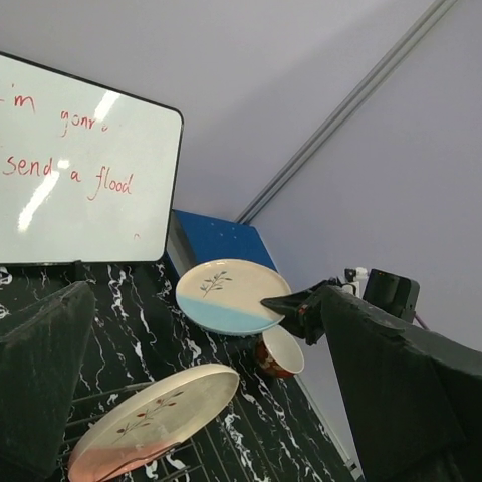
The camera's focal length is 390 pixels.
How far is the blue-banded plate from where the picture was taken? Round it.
73 cm.
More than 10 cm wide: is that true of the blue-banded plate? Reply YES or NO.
YES
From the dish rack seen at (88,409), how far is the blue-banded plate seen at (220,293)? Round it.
I'd say 30 cm.
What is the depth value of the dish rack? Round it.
Depth: 52 cm.
